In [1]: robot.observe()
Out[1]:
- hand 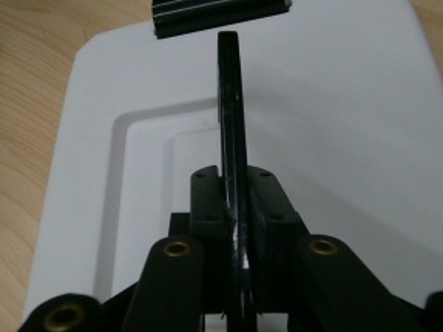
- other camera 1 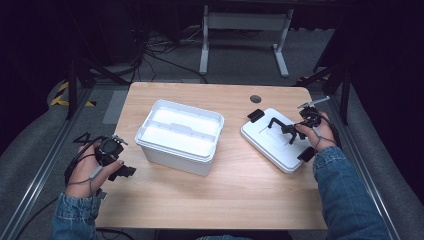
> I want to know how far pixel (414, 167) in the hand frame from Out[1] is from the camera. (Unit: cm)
~12.9 cm
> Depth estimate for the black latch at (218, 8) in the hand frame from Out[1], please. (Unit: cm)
~16.6 cm
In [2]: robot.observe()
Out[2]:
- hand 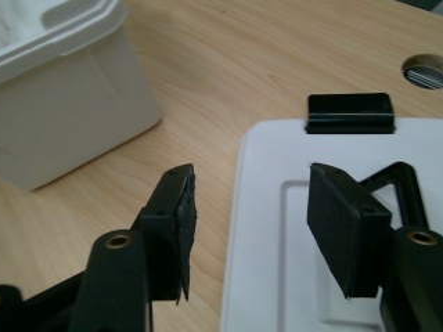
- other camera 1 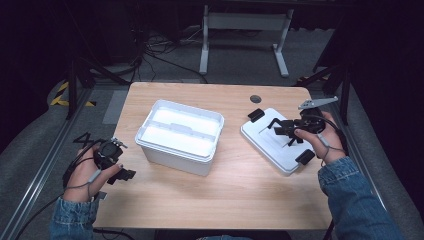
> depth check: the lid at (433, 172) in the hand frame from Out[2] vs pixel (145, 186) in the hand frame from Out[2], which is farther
Pixel (145, 186) in the hand frame from Out[2]
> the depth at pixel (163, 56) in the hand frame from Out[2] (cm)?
~36.8 cm
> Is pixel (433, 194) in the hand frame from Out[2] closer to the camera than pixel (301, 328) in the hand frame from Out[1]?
No
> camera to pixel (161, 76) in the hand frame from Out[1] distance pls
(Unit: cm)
~16.8 cm
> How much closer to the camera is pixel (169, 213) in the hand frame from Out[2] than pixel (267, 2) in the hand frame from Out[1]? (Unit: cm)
8.9 cm
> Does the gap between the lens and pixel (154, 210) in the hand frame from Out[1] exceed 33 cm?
No
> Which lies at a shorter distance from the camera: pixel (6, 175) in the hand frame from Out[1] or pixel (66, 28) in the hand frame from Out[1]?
Pixel (6, 175) in the hand frame from Out[1]
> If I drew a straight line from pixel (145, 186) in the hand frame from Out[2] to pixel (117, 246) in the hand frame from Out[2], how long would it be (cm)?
~21.5 cm
